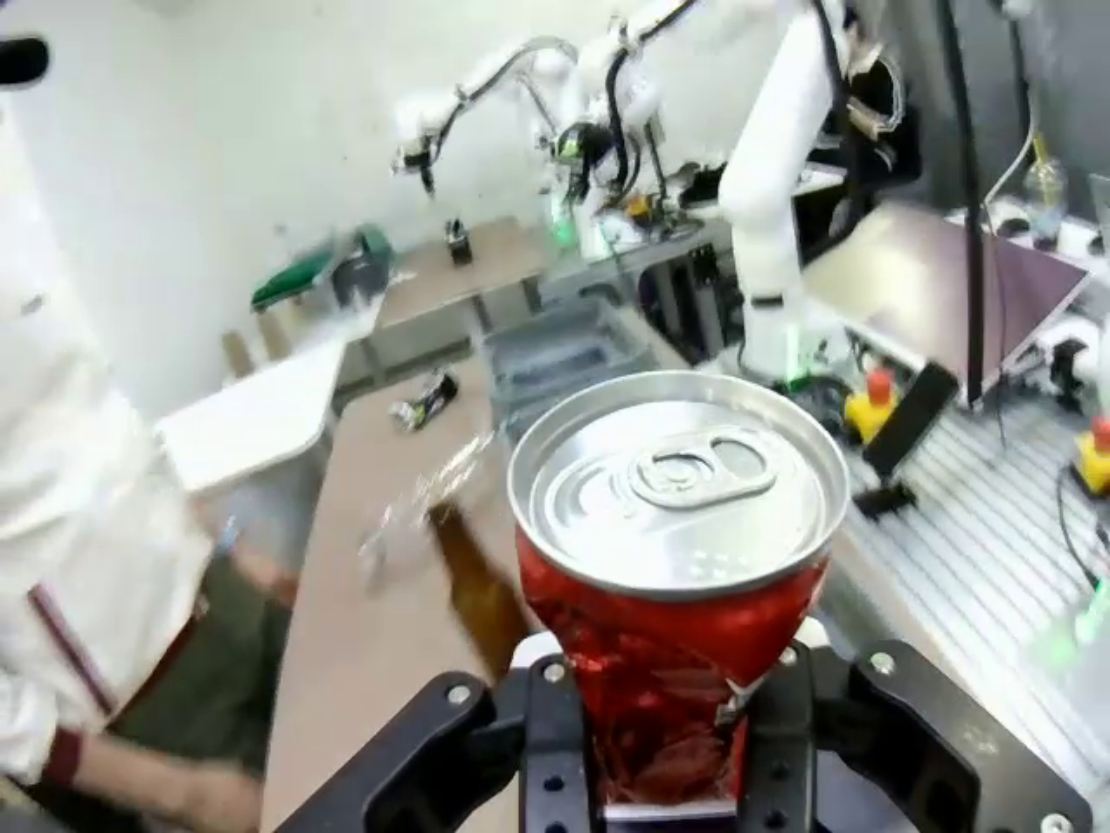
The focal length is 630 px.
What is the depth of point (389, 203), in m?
2.504
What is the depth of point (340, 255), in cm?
200.7
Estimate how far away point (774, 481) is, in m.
0.090
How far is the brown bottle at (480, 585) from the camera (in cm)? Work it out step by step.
Physical size: about 4.3 cm
Edge pixels: (451, 601), (502, 574)
Apparent size = sqrt((502 - 451)^2 + (601 - 574)^2) = 58 px
Depth = focal length * physical size / apparent size = 630 * 4.3 / 58 = 46.7 cm
